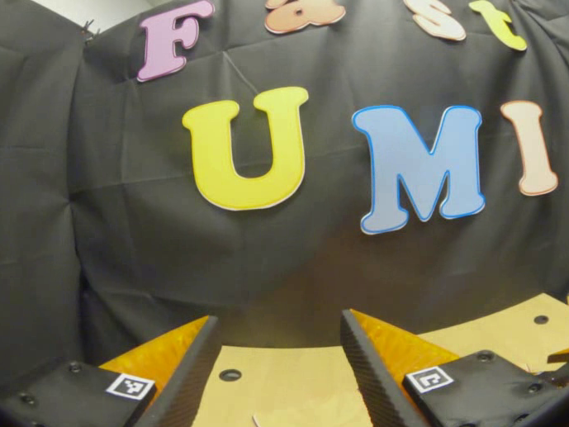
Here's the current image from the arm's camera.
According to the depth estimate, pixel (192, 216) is 0.624 metres from the camera.
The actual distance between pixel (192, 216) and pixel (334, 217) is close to 0.342 metres.
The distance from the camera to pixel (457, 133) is 0.528 metres.
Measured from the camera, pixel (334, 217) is 0.591 metres away.
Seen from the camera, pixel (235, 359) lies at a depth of 0.613 metres.
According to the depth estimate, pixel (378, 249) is 0.591 metres from the camera.
